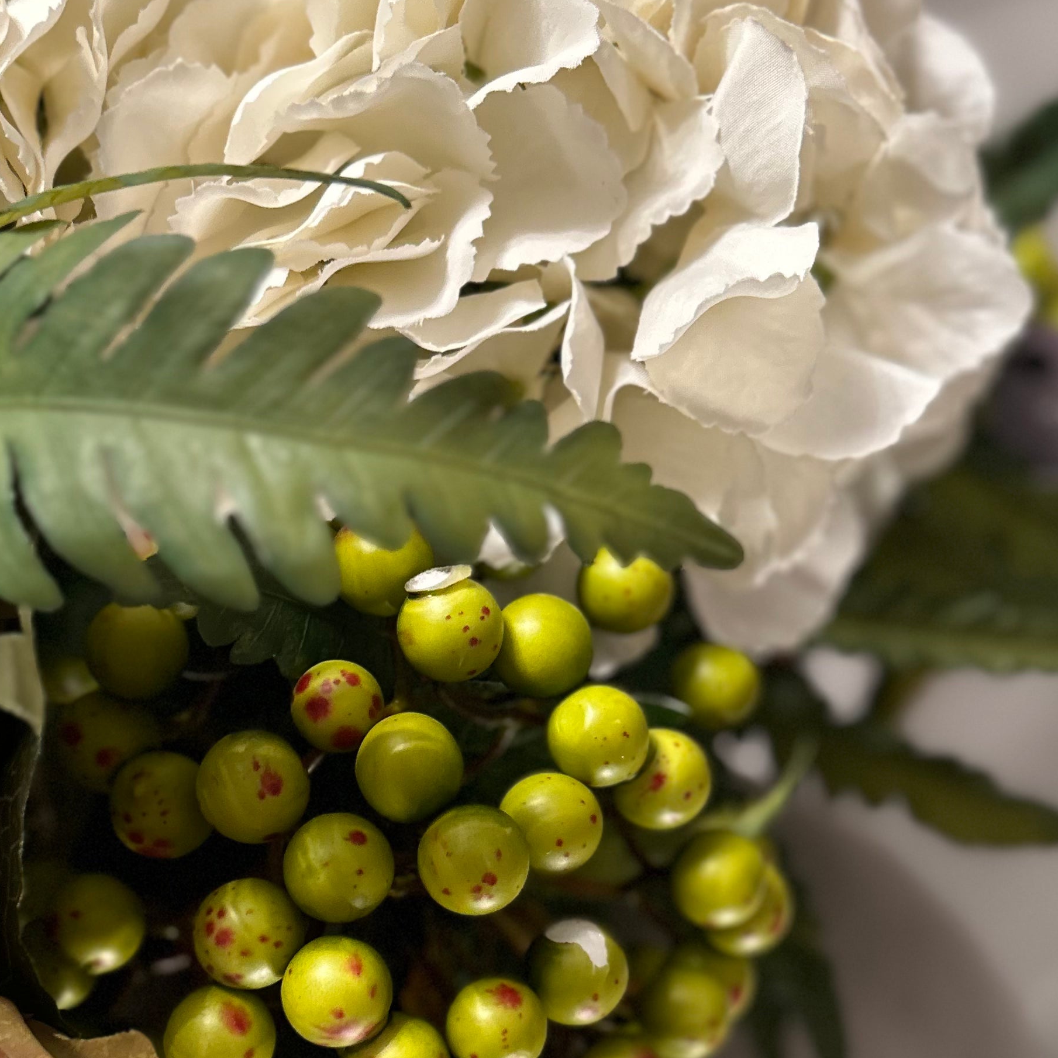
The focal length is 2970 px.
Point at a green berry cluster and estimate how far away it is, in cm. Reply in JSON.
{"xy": [400, 899], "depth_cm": 42.7}
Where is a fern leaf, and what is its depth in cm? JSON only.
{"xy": [197, 437], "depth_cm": 36.1}
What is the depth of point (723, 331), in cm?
42.0
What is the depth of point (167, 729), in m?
0.421
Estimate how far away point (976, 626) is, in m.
0.505
